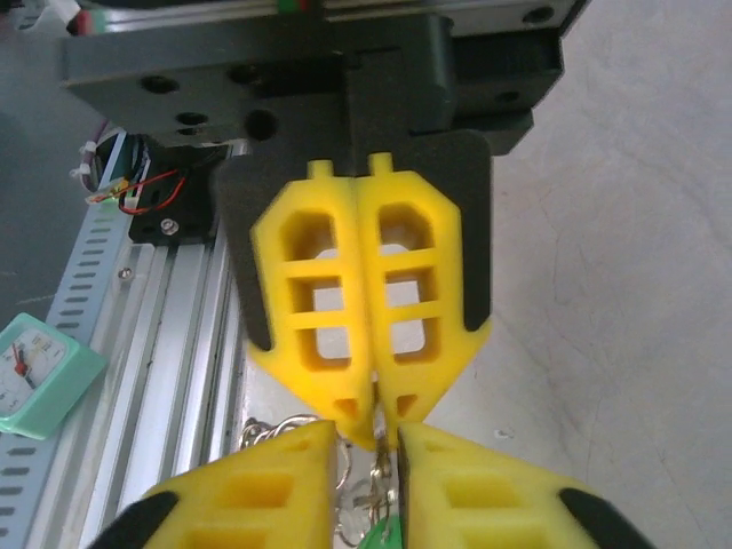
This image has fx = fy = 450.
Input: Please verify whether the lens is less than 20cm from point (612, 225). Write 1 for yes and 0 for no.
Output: 0
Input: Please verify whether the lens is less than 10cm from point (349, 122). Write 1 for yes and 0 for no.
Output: 1
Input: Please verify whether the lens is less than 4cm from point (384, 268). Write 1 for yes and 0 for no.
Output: 0
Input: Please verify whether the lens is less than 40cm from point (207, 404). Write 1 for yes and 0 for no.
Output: 1
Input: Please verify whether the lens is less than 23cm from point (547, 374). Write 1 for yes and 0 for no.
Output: 0
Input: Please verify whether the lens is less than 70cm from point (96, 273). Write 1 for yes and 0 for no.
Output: 1
